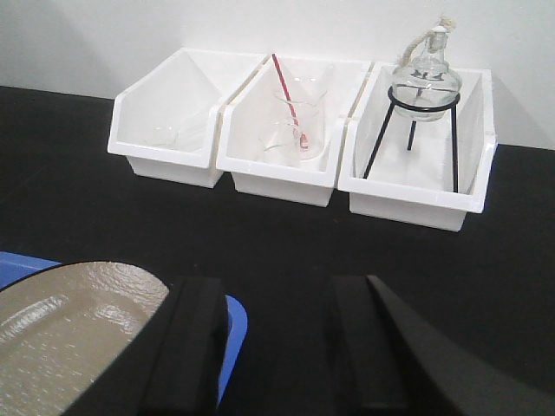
> Depth to point 496,339, please.
A. 39.9 cm B. 59.2 cm
A. 39.9 cm
> In the actual world, point 425,256 is how far from point 103,302?
A. 10.7 cm B. 6.0 cm C. 34.2 cm D. 19.1 cm
C. 34.2 cm
> Which lies at the greater depth: point 222,55 or point 361,90?
A. point 222,55 B. point 361,90
A. point 222,55
> How much further from the camera does point 100,139 appear to be than point 313,256?
A. 22.9 cm B. 5.6 cm C. 2.8 cm D. 11.3 cm
A. 22.9 cm
> Depth reading at point 425,256?
A. 23.3 cm B. 33.5 cm C. 48.1 cm D. 16.2 cm
C. 48.1 cm
> Can you measure point 100,139 to point 496,339?
A. 40.3 cm B. 63.6 cm
B. 63.6 cm
> Could you work out the distance between point 313,256 and point 361,90?
A. 49.2 cm B. 101.7 cm C. 11.5 cm D. 23.8 cm
D. 23.8 cm
